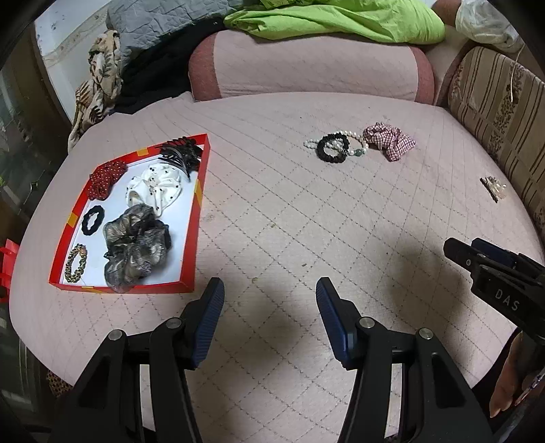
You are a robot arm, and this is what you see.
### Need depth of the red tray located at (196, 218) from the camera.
0.235 m

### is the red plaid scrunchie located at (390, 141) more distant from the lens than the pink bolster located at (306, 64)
no

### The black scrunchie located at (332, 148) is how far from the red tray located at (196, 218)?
0.241 m

